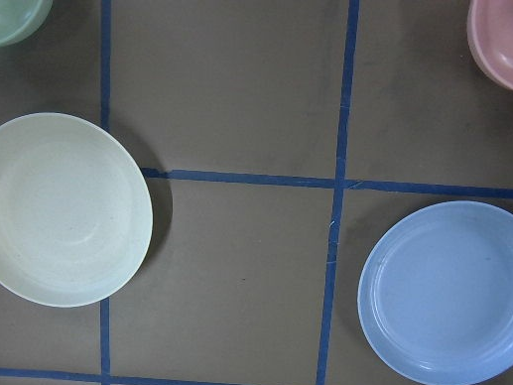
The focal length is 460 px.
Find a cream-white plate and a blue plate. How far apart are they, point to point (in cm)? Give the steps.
Cream-white plate: at (57, 208), depth ≈ 49.3 cm
Blue plate: at (454, 293), depth ≈ 50.0 cm
Difference across the image ≈ 43.8 cm
Depth difference = 50.0 − 49.3 = 0.7 cm
Total distance = √(difference across the image² + depth difference²) = √(43.8² + 0.7²) = 43.8 cm
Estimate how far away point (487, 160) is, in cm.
47.5
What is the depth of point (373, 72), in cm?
46.2
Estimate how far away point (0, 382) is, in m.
0.541
